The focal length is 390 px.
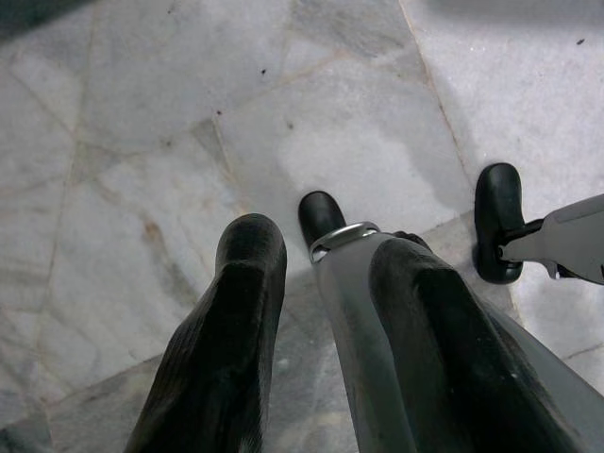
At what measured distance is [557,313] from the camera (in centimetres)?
63.1

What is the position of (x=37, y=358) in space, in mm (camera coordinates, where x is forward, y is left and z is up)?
(665, 465, -222)

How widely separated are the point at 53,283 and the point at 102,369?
6.70 inches

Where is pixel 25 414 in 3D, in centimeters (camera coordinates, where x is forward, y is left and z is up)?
(67.8, 49.3, -32.6)

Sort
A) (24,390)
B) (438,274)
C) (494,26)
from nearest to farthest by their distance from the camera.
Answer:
(438,274), (494,26), (24,390)

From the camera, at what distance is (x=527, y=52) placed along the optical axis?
58.1cm

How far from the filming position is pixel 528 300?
0.629 metres

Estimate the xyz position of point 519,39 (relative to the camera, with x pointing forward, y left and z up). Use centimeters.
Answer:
(57.9, -32.9, 29.3)

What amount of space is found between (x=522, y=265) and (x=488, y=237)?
0.074 m

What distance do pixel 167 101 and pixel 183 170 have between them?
0.111 m

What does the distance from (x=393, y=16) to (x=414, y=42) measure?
0.052m

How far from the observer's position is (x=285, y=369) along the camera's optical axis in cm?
64.6

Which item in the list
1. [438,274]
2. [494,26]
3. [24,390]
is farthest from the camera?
[24,390]

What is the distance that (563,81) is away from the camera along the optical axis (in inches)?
23.04

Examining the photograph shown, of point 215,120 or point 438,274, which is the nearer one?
point 438,274

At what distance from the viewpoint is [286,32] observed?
1.913 ft

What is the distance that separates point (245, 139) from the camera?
605 millimetres

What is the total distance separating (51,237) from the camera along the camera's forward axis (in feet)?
2.105

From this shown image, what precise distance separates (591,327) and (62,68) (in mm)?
959

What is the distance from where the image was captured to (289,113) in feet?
1.962

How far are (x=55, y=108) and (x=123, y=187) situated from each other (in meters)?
0.166

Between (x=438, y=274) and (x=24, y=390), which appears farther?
(x=24, y=390)
